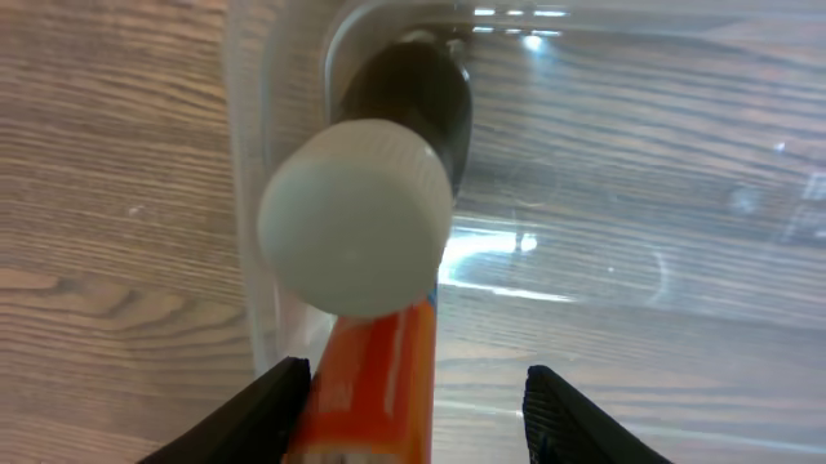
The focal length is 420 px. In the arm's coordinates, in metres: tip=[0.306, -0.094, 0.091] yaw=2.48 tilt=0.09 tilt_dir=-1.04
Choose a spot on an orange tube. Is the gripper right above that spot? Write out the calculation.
Orange tube: at (381, 374)
Spot straight below the gripper: (419, 312)
Offset right in the image ≈ -0.004 m
Offset up in the image ≈ 0.011 m (as if seen from straight overhead; perspective puts the point's pixel below the landing spot)
Image right, in the arm's axes = (cos(yaw), sin(yaw)) = (cos(2.48), sin(2.48)) = (-0.789, 0.614)
Image up, in the arm's axes = (-sin(yaw), cos(yaw)) = (-0.614, -0.789)
Move = offset right × image right + offset up × image up = -0.004 × (-0.789, 0.614) + 0.011 × (-0.614, -0.789) = (-0.004, -0.011) m
Goal = tip + move = (0.306, -0.094) + (-0.004, -0.011) = (0.302, -0.105) m
Length of the move = √((-0.004)² + (-0.011)²) = 0.012 m
Lined up (within 0.02 m)? 0.012 < 0.02, so yes
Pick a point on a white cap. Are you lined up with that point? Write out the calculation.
White cap: at (355, 215)
Spot straight below the gripper: (419, 312)
Offset right in the image ≈ -0.005 m
Offset up in the image ≈ 0.048 m
Image right, in the arm's axes = (cos(yaw), sin(yaw)) = (cos(2.48), sin(2.48)) = (-0.789, 0.614)
Image up, in the arm's axes = (-sin(yaw), cos(yaw)) = (-0.614, -0.789)
Move = offset right × image right + offset up × image up = -0.005 × (-0.789, 0.614) + 0.048 × (-0.614, -0.789) = (-0.026, -0.041) m
Goal = tip + move = (0.306, -0.094) + (-0.026, -0.041) = (0.280, -0.135) m
Length of the move = √((-0.026)² + (-0.041)²) = 0.049 m
Lined up (within 0.02 m)? 0.049 ≥ 0.02, so no
